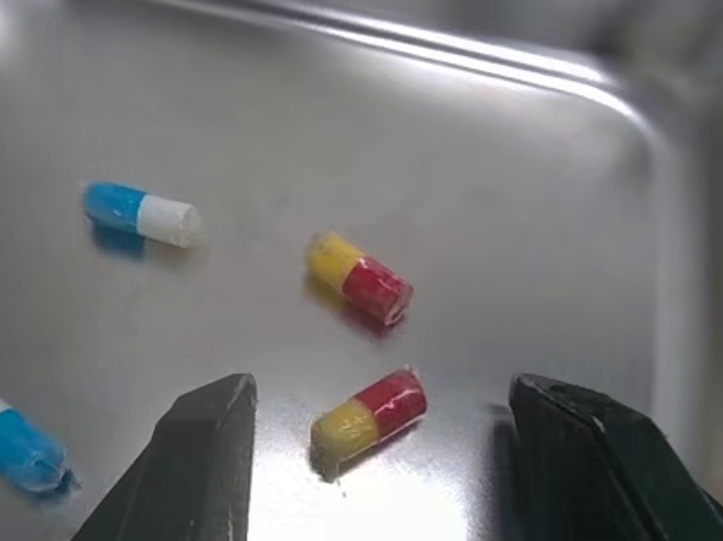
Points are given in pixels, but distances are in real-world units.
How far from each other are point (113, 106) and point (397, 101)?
0.059 metres

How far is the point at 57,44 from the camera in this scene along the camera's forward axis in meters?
0.153

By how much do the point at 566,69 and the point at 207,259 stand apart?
0.091 meters

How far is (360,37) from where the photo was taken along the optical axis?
6.40 inches

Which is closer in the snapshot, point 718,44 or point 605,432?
point 605,432

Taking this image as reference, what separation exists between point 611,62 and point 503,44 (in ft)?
0.076

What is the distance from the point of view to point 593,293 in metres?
0.125

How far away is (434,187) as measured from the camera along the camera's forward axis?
0.137 m

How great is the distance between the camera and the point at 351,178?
0.137 m

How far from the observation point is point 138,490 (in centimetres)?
7.2

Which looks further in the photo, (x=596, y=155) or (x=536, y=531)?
(x=596, y=155)

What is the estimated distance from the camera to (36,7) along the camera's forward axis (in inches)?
6.30

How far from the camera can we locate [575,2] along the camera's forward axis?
155mm

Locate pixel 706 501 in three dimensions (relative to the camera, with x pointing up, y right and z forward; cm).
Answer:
(-2.3, 3.5, 6.9)

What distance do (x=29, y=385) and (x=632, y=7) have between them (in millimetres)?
138

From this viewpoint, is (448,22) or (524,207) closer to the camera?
(524,207)

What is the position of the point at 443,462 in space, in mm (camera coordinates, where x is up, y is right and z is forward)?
(-29, 12, 102)
